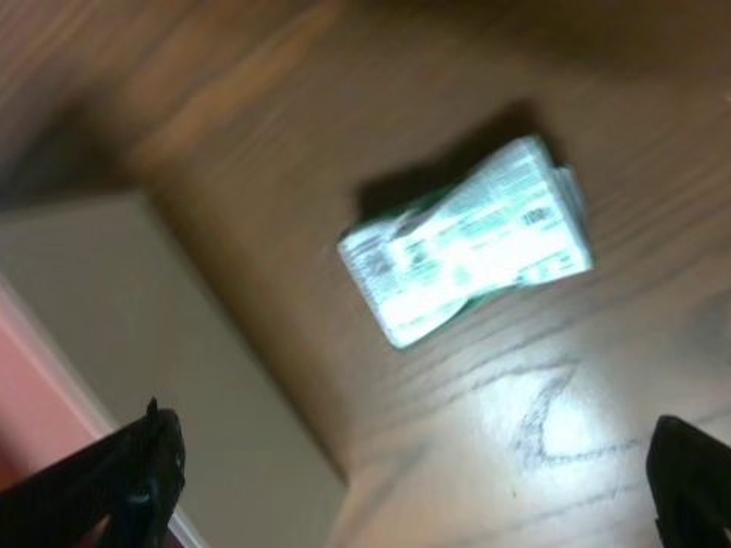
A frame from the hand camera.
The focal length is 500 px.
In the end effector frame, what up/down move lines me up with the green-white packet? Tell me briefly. About 5 mm up.
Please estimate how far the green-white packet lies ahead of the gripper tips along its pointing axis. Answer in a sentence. That'd be 99 mm.
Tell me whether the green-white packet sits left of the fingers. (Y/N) N
